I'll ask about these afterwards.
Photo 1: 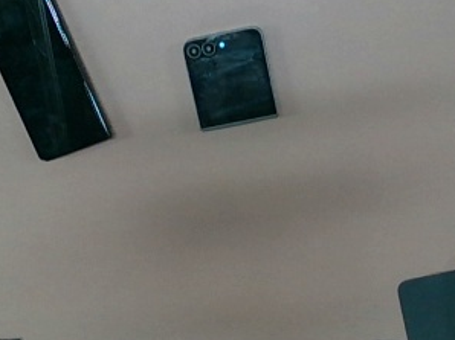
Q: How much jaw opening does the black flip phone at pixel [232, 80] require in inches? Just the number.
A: 2.8
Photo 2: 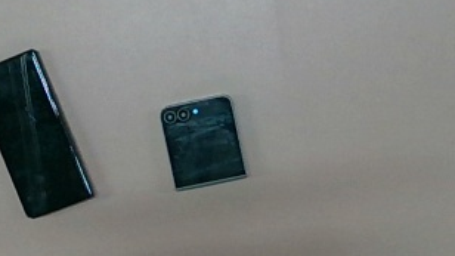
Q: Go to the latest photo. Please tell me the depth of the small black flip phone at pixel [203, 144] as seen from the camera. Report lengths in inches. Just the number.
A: 22.3
